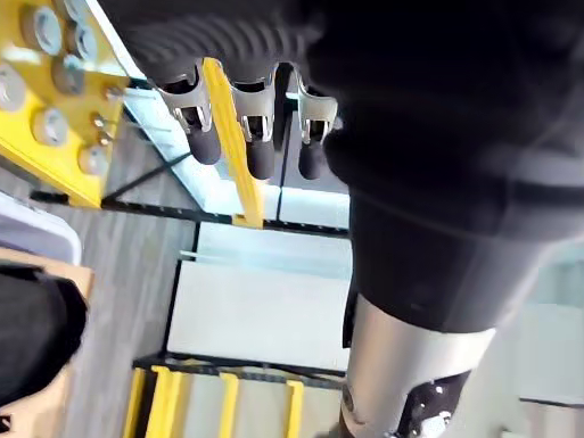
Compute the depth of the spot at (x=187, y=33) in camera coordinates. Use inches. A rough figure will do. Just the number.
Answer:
3
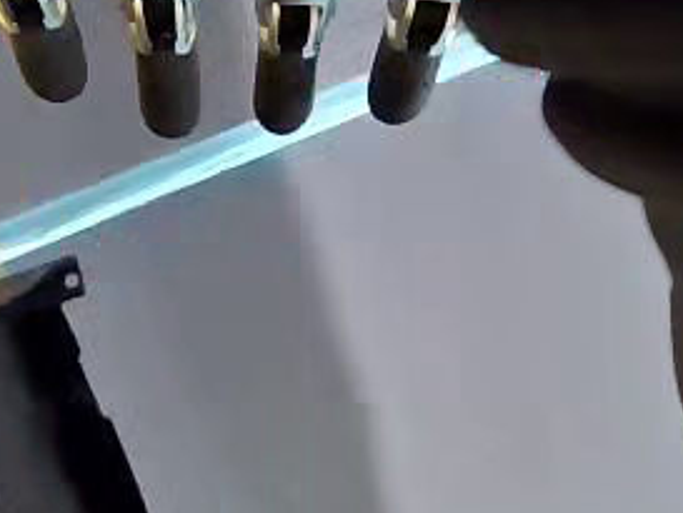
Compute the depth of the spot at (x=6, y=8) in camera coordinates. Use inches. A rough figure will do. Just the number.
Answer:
5
